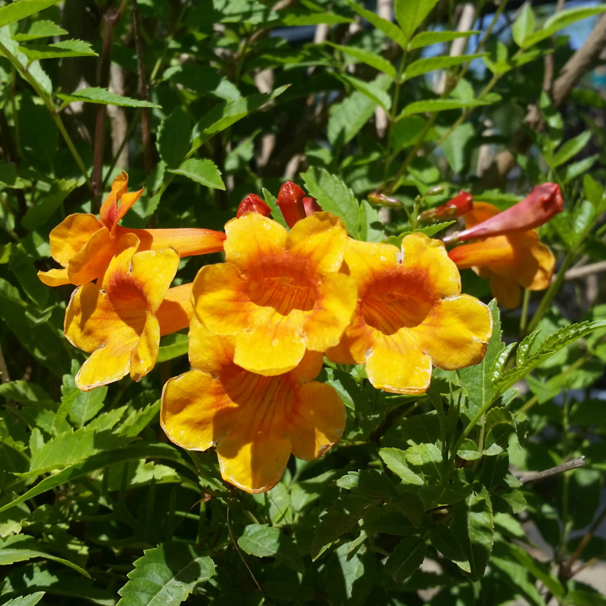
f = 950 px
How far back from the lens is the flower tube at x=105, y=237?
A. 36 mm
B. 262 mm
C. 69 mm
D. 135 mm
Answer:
B.
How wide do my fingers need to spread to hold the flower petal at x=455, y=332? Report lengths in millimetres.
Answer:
19 mm
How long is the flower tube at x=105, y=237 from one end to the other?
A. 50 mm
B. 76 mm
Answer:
A.
